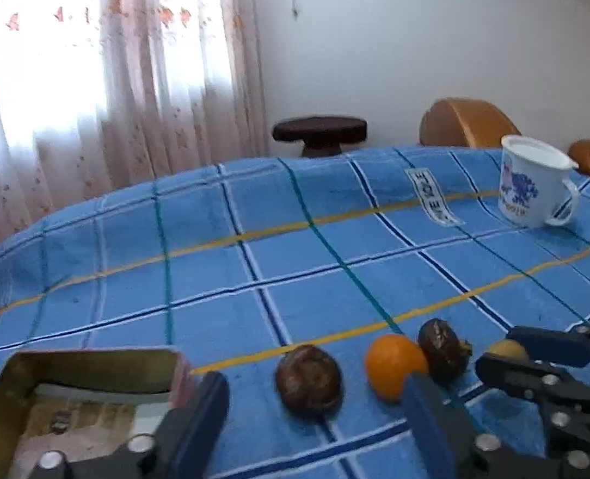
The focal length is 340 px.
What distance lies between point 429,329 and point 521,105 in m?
2.614

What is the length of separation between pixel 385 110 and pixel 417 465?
245.5 cm

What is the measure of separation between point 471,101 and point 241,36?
151.8cm

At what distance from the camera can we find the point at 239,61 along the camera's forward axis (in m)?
1.964

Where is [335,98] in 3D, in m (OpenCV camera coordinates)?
(0.282, -1.054, 2.303)

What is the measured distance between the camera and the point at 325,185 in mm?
369

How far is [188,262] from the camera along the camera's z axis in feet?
1.029

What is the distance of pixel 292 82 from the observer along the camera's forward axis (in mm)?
2306

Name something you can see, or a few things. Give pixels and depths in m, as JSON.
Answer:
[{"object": "open gold-lined tin", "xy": [52, 372], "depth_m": 0.170}]

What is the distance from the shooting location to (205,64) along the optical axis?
1733 millimetres

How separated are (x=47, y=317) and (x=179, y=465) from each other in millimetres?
295

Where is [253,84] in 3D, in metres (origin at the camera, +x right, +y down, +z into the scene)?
(-0.302, -1.107, 2.169)

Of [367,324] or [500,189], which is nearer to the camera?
[367,324]

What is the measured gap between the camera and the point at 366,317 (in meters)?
0.230

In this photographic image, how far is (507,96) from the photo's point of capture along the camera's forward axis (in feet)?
6.354

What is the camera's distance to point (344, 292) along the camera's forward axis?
0.257 meters

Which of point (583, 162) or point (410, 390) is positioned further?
point (583, 162)

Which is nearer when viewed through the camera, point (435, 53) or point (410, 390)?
point (410, 390)
